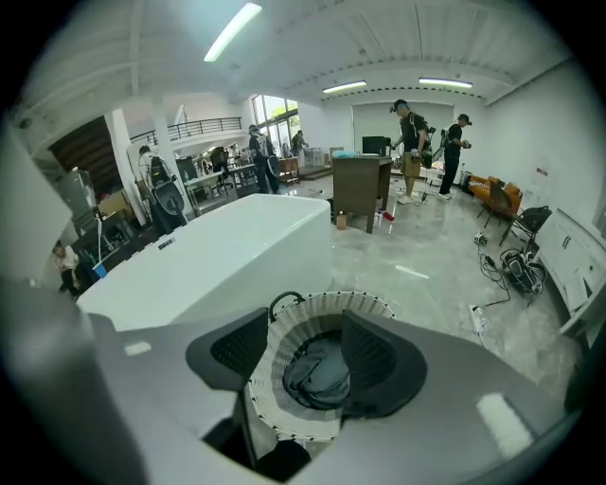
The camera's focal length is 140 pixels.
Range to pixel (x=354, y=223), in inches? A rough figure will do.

70

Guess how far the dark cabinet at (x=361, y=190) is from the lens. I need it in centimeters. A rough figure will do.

129

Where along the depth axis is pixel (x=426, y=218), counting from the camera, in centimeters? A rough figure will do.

168

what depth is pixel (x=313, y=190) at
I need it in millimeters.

3119

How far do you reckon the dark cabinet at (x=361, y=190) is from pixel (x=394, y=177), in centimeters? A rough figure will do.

363

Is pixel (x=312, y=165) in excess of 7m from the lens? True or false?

false

